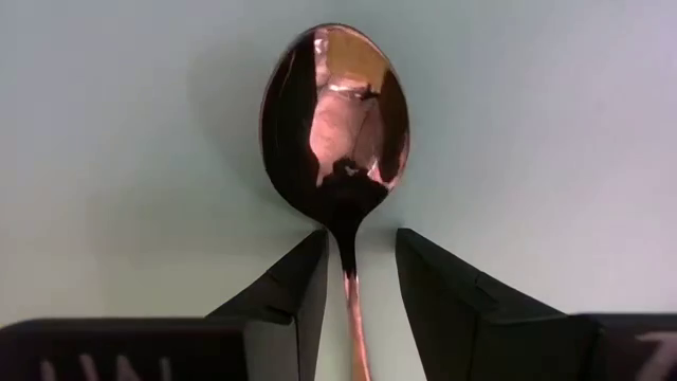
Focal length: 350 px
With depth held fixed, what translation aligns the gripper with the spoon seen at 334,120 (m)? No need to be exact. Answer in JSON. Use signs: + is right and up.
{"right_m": -0.01, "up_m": 0.04}

